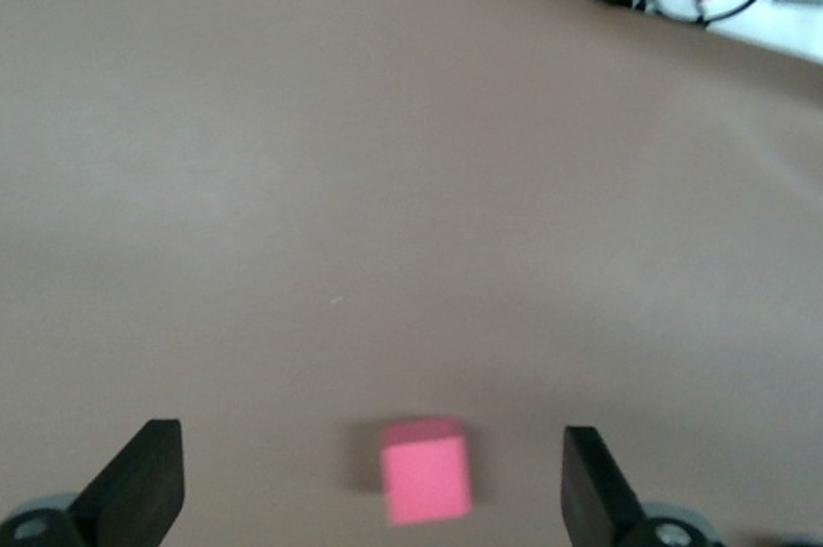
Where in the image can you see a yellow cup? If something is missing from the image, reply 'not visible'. not visible
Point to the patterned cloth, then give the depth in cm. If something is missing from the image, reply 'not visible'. not visible
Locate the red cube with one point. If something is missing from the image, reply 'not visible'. column 426, row 472
